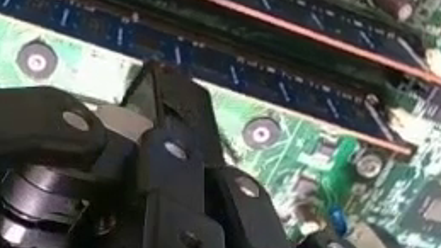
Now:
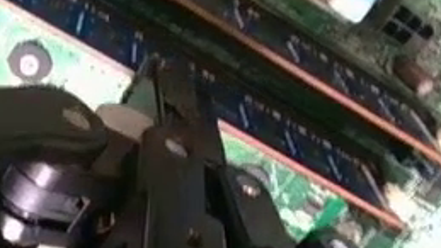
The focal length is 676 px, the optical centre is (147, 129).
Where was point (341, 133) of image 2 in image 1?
[340, 73]
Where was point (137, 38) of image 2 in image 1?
[123, 22]
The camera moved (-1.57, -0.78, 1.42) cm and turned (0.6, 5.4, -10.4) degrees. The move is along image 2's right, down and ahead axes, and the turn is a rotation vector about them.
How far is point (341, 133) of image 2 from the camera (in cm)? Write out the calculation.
Same point in image 1: (340, 73)
Lens distortion: small
Corrected for the turn = (340, 73) rotated by (-0.6, -5.4, 10.4) degrees = (279, 111)
Disparity in x = 279 - 341 = -62 px
Pixels from centre = 279 - 147 = 132 px
Depth = (focal length · move right - pixels from centre · move ahead) / disparity = (676 · (-1.57) - 132 · 1.42) / (-62) = (-1061.32 - 187.44) / (-62) = -1248.76 / (-62) = 20.1 cm
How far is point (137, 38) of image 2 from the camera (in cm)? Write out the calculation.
Same point in image 1: (123, 22)
Lens distortion: small
Corrected for the turn = (123, 22) rotated by (-0.6, -5.4, 10.4) degrees = (78, 20)
Disparity in x = 78 - 137 = -59 px
Pixels from centre = 78 - 147 = -69 px
Depth = (focal length · move right - pixels from centre · move ahead) / disparity = (676 · (-1.57) - (-69) · 1.42) / (-59) = (-1061.32 - (-97.98)) / (-59) = -963.34 / (-59) = 16.3 cm
